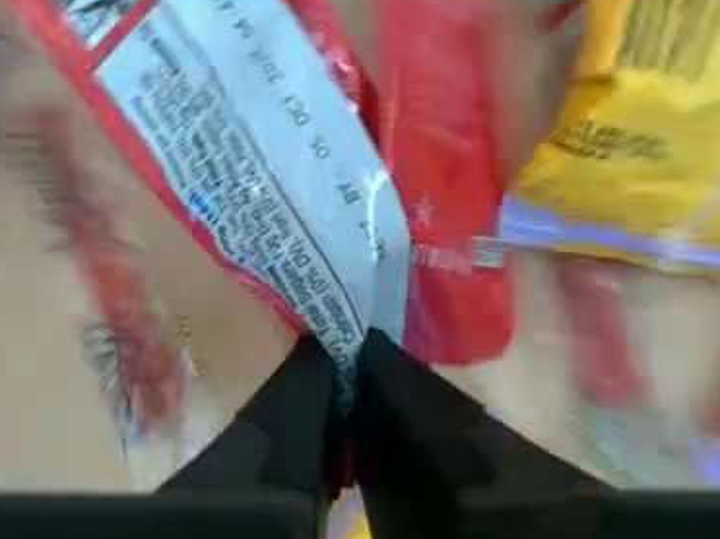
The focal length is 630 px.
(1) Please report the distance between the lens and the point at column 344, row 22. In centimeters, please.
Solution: Approximately 13.9 centimeters.
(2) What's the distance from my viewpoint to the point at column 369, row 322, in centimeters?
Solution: Approximately 10.3 centimeters.
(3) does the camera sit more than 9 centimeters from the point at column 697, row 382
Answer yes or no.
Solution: Yes.
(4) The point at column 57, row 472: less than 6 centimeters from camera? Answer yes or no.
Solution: No.
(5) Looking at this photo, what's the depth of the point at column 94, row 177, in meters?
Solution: Approximately 0.140 meters.
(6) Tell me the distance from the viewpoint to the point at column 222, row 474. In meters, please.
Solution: Approximately 0.060 meters.
